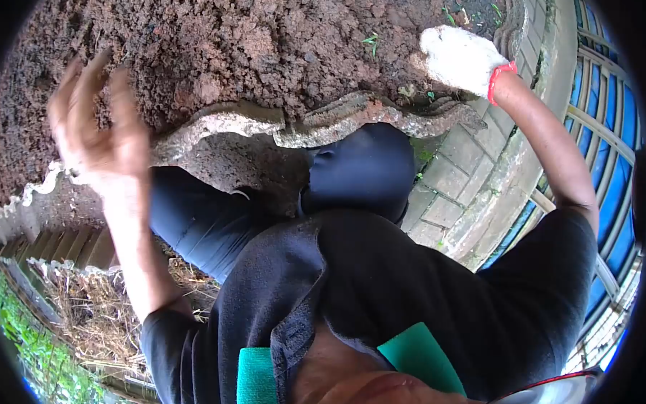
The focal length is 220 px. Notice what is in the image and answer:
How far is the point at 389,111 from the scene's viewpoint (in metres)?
0.221

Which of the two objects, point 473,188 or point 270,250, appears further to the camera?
point 473,188

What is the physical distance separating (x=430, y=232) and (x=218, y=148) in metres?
0.761

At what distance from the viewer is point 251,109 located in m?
0.207

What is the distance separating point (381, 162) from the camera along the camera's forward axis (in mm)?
224

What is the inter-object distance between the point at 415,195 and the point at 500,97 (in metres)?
0.509

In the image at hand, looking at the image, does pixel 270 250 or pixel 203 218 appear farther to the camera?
pixel 203 218

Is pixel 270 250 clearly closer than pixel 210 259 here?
Yes

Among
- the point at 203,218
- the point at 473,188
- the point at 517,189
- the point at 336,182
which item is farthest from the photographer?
the point at 517,189

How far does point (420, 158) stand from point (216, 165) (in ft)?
1.879

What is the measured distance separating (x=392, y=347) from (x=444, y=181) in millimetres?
644

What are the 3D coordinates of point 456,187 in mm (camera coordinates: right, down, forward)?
(458, -47, 657)

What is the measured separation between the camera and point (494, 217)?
2.758 feet

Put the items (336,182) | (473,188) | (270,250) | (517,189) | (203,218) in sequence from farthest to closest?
(517,189), (473,188), (203,218), (336,182), (270,250)

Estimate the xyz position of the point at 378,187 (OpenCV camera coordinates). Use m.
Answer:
(0.062, -0.016, 0.240)

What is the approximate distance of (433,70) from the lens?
0.199m

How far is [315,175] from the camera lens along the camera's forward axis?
0.289 m

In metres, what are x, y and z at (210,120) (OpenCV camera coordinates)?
(-0.106, -0.078, 0.180)

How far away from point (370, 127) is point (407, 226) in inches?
22.32

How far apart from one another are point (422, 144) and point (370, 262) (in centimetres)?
51.6

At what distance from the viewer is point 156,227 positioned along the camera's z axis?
33.0 centimetres

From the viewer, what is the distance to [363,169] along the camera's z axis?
0.228m

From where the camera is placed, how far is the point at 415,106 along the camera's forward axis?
278mm
